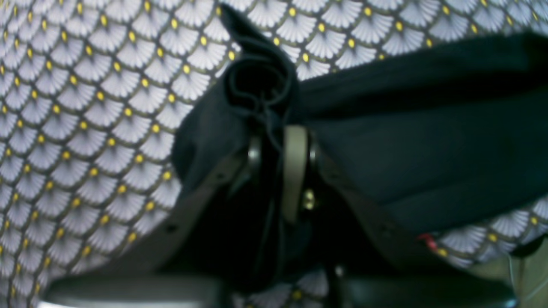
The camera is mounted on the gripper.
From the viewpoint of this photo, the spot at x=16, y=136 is eight inches away.
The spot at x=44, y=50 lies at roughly eight inches from the camera.
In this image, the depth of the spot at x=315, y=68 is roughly seven inches.
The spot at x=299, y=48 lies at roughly seven inches from the camera.
